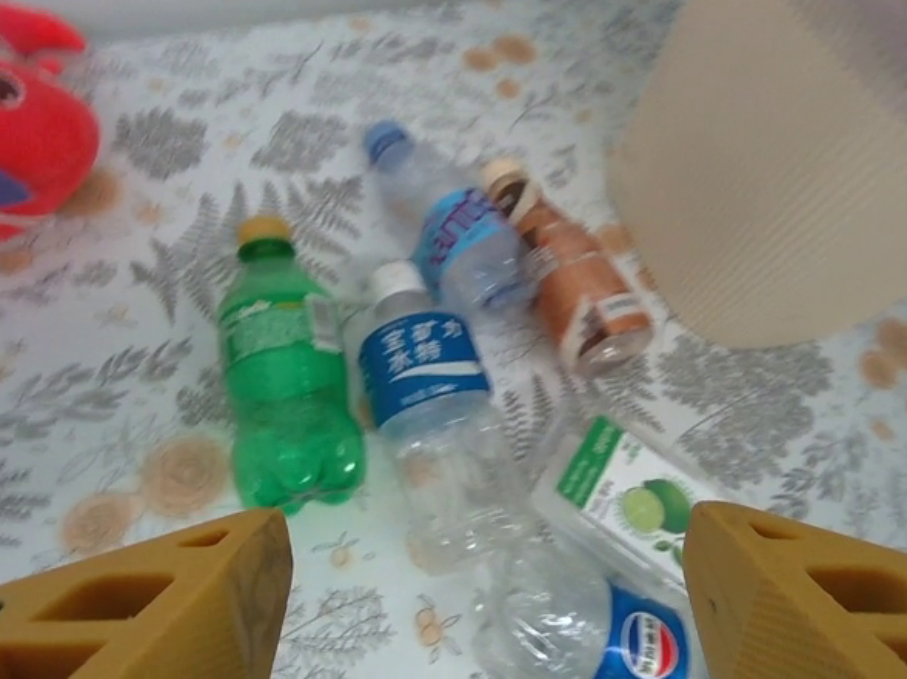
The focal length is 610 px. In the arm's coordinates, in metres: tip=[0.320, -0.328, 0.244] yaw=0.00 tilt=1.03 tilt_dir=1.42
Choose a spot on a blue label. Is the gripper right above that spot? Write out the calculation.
Blue label: at (428, 402)
Spot straight below the gripper: (373, 642)
Gap right in the image ≈ 0.013 m
Gap up in the image ≈ 0.098 m
Image right, in the arm's axes = (cos(yaw), sin(yaw)) = (cos(0.00), sin(0.00)) = (1.000, 0.000)
Image up, in the arm's axes = (-sin(yaw), cos(yaw)) = (0.000, 1.000)
Move = gap right × image right + gap up × image up = 0.013 × (1.000, 0.000) + 0.098 × (0.000, 1.000) = (0.013, 0.098) m
Target = tip + move = (0.320, -0.328) + (0.013, 0.098) = (0.333, -0.230) m
Distance to move = √(0.013² + 0.098²) = 0.099 m
Lined up (within 0.02 m)? 0.099 ≥ 0.02, so no
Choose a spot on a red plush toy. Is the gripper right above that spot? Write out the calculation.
Red plush toy: at (28, 116)
Spot straight below the gripper: (373, 642)
Gap right in the image ≈ -0.197 m
Gap up in the image ≈ 0.222 m
Image right, in the arm's axes = (cos(yaw), sin(yaw)) = (cos(0.00), sin(0.00)) = (1.000, 0.000)
Image up, in the arm's axes = (-sin(yaw), cos(yaw)) = (0.000, 1.000)
Move = gap right × image right + gap up × image up = -0.197 × (1.000, 0.000) + 0.222 × (0.000, 1.000) = (-0.197, 0.222) m
Target = tip + move = (0.320, -0.328) + (-0.197, 0.222) = (0.123, -0.106) m
Distance to move = √((-0.197)² + 0.222²) = 0.297 m
Lined up (within 0.02 m)? 0.297 ≥ 0.02, so no
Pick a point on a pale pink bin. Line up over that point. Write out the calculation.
Pale pink bin: at (806, 171)
Spot straight below the gripper: (373, 642)
Gap right in the image ≈ 0.185 m
Gap up in the image ≈ 0.198 m
Image right, in the arm's axes = (cos(yaw), sin(yaw)) = (cos(0.00), sin(0.00)) = (1.000, 0.000)
Image up, in the arm's axes = (-sin(yaw), cos(yaw)) = (0.000, 1.000)
Move = gap right × image right + gap up × image up = 0.185 × (1.000, 0.000) + 0.198 × (0.000, 1.000) = (0.185, 0.198) m
Target = tip + move = (0.320, -0.328) + (0.185, 0.198) = (0.505, -0.130) m
Distance to move = √(0.185² + 0.198²) = 0.271 m
Lined up before the move (within 0.02 m)? 0.271 ≥ 0.02, so no
